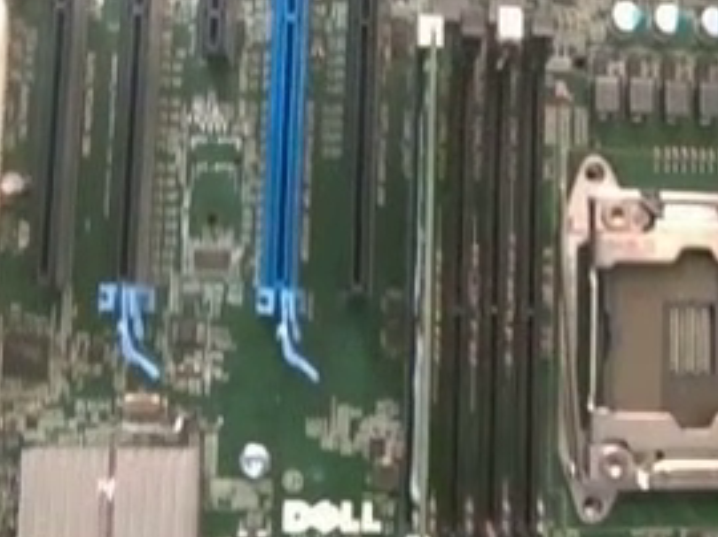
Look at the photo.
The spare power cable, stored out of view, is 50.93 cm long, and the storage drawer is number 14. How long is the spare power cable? 50.93 cm
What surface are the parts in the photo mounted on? A green computer motherboard
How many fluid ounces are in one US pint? 16 US fluid ounces
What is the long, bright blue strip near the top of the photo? It is an expansion card slot.
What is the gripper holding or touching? No gripper is visible in the photo, and nothing is seen being held.
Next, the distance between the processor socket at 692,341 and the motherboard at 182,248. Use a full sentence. The estimated distance from the motherboard at 182,248 to the processor socket at 692,341 is 5.7 inches.
